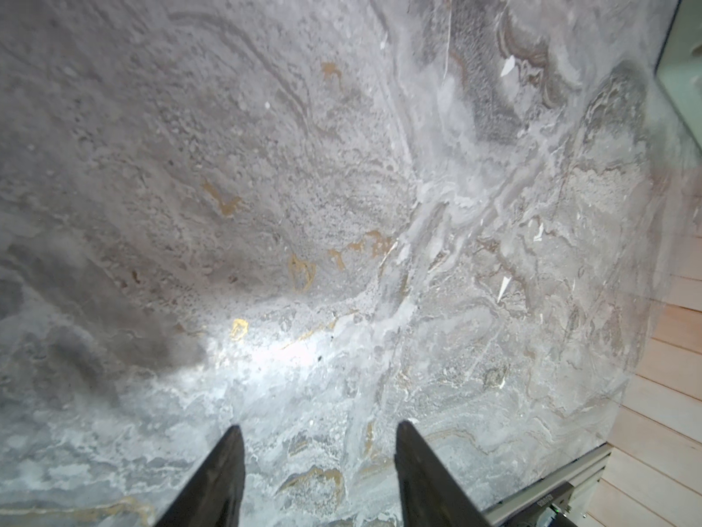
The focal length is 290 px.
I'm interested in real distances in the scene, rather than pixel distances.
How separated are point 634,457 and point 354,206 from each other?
81.9 centimetres

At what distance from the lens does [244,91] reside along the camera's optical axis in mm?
97

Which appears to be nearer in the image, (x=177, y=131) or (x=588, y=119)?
(x=177, y=131)

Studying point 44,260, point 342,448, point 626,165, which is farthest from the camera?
point 626,165

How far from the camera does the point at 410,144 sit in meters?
0.14

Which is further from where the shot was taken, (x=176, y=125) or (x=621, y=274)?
(x=621, y=274)

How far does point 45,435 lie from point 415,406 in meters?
0.19

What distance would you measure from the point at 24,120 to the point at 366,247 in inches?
4.78

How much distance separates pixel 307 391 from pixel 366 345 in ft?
0.12

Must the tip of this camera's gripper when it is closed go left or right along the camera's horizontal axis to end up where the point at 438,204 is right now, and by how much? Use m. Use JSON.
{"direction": "right", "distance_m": 0.058}

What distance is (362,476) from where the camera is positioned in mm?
186

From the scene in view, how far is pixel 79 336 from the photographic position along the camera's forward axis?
8.4 cm

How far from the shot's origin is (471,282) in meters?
0.20

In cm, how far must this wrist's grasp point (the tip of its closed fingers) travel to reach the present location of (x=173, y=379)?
5.9

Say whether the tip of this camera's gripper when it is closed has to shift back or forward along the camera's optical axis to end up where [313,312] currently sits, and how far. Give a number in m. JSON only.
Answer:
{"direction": "forward", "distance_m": 0.043}

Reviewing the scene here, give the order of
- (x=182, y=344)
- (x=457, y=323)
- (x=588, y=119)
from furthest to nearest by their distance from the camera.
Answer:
(x=588, y=119), (x=457, y=323), (x=182, y=344)

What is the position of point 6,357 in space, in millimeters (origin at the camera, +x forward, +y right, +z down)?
(75, -100, 26)

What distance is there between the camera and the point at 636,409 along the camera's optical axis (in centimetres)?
62.8

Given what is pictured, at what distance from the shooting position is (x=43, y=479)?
0.09 metres

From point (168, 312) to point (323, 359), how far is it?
7.5 cm

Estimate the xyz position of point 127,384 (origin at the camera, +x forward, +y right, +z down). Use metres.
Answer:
(0.095, -0.079, 0.040)

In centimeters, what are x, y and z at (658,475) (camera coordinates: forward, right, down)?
(59.7, 56.1, 36.5)

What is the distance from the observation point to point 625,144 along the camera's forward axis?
0.29 m

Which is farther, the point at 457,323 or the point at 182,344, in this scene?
the point at 457,323

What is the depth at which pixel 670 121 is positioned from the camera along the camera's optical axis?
339mm

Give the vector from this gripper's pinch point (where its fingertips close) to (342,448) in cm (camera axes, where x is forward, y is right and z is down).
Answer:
(7.6, 0.5, 4.7)

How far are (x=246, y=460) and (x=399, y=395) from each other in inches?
3.83
